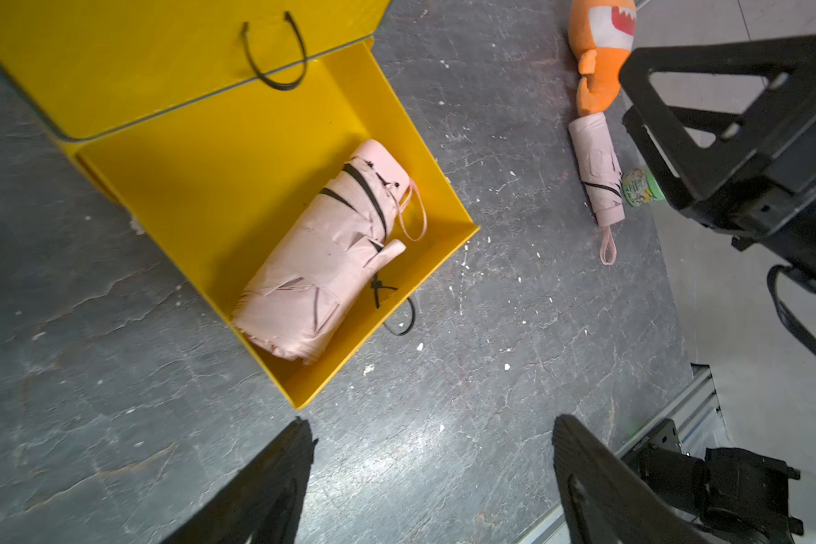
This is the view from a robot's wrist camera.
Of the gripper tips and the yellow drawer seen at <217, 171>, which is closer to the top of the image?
the yellow drawer seen at <217, 171>
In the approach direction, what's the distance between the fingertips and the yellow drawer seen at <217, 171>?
about 16.4 centimetres
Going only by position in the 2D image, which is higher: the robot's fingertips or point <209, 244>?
point <209, 244>
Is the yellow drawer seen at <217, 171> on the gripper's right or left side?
left
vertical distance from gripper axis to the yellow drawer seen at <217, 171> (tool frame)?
up: 4.3 centimetres
